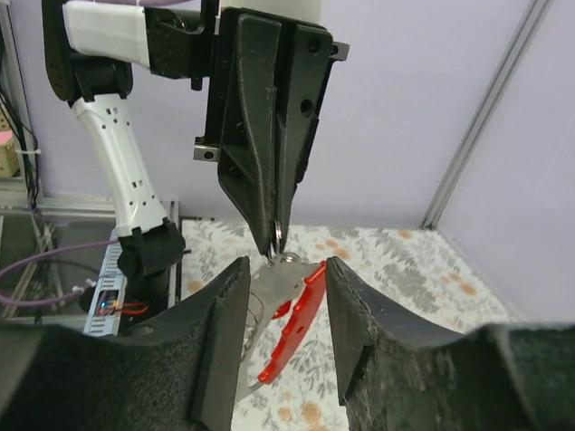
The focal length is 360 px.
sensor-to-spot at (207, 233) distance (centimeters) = 78.7
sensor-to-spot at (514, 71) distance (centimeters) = 82.3
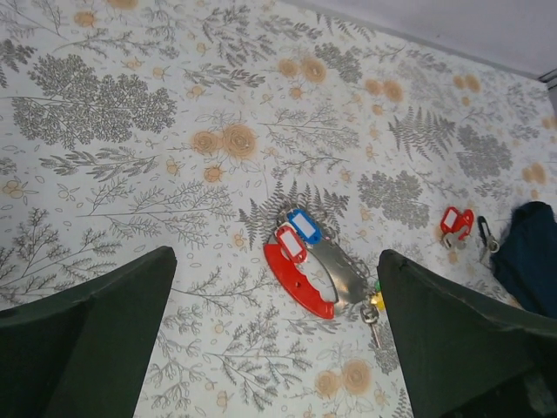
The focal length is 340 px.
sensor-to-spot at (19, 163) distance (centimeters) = 31.3
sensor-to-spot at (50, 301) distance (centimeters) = 8.7
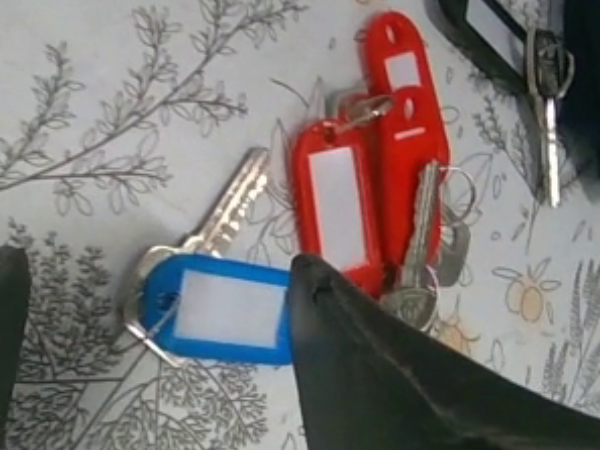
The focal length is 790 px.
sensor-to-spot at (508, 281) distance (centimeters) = 24.4
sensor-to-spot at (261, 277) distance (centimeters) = 18.0
